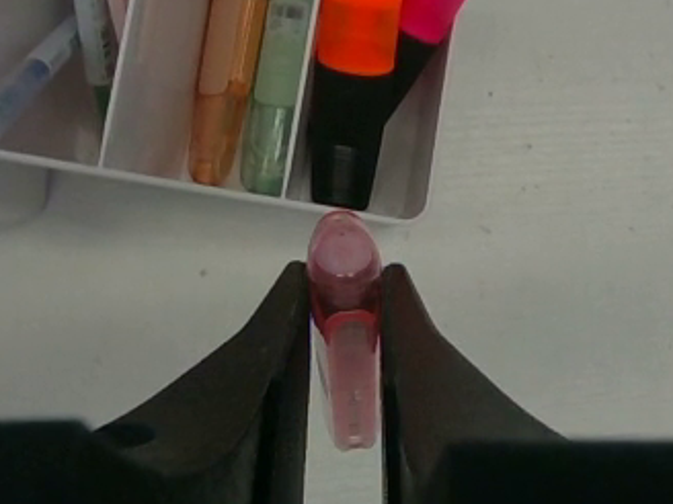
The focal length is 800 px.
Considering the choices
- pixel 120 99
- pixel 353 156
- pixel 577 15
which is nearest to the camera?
pixel 120 99

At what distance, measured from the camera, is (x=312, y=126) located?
29.9 centimetres

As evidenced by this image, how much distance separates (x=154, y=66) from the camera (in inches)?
10.35

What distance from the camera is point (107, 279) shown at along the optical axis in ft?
1.11

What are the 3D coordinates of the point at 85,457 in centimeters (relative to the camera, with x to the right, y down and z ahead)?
(-1.3, 1.1, 4.3)

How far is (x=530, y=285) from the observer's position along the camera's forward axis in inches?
13.32

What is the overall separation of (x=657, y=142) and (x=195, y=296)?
0.21 m

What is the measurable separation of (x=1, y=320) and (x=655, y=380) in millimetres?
275

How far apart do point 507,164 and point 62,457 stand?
31.1 centimetres

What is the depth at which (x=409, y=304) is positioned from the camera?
0.406ft

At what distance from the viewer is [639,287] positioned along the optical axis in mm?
338

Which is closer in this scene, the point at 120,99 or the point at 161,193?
the point at 120,99

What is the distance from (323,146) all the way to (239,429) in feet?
0.75

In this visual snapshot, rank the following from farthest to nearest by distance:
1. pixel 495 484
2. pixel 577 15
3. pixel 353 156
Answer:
pixel 577 15
pixel 353 156
pixel 495 484

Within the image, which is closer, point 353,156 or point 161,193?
point 353,156

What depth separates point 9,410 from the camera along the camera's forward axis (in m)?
0.34

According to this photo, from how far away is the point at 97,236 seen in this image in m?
0.34

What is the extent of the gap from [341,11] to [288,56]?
0.07 m

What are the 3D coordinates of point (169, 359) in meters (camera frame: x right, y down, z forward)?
(-0.068, 0.044, 0.339)

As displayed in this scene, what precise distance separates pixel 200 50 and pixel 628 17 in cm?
18.5

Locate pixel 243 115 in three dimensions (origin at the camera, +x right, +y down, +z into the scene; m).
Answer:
(-0.038, -0.055, 0.324)

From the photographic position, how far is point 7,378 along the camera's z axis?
1.114 feet

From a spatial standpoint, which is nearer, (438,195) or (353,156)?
(353,156)
